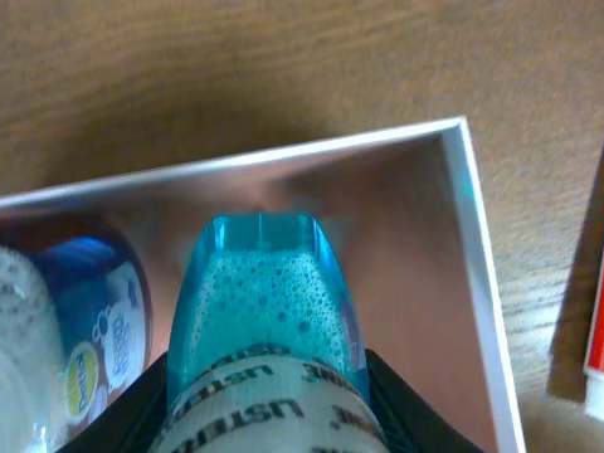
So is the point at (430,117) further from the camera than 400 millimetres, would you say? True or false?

false

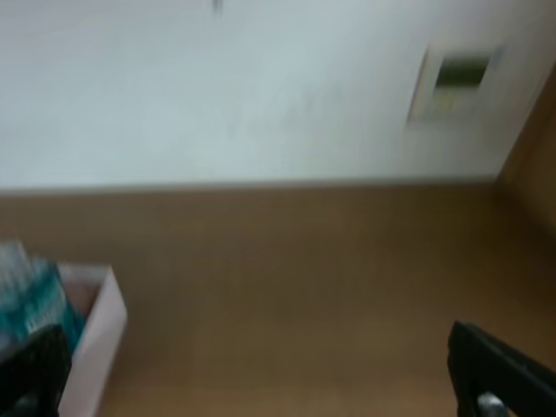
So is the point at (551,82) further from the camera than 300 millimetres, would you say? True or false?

true

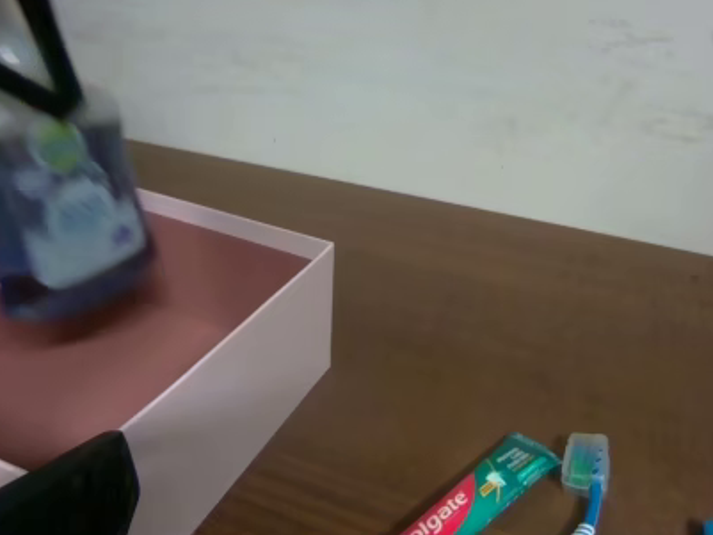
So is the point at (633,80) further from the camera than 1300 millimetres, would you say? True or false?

false

